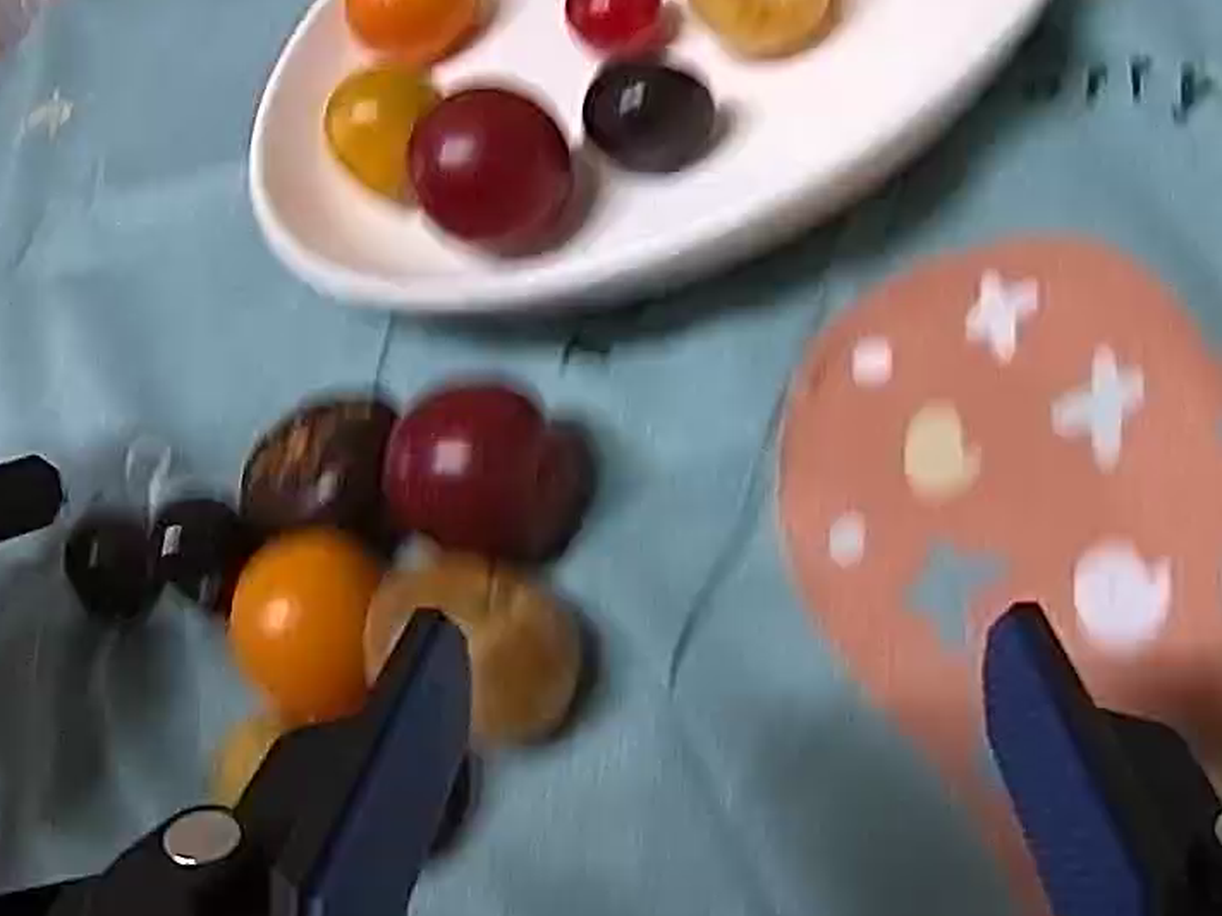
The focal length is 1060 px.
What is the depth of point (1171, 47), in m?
0.222
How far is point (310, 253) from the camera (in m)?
0.255
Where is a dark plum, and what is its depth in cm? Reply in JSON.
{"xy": [648, 114], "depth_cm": 24.5}
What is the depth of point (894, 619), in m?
0.178
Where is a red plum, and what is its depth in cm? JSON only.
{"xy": [490, 165], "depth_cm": 23.7}
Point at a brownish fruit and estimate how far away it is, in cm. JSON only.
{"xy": [499, 638], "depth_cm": 17.9}
